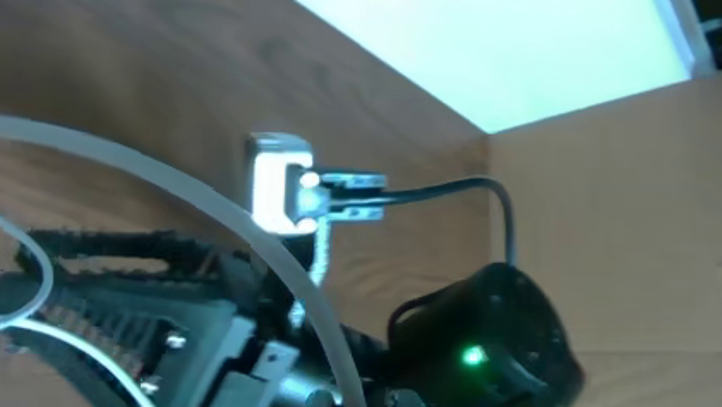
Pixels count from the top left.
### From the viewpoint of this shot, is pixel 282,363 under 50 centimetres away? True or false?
true

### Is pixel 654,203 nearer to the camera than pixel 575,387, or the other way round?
pixel 575,387

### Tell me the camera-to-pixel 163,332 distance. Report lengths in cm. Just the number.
20.3

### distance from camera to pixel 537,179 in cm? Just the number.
98.6

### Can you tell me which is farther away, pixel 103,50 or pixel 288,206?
pixel 103,50

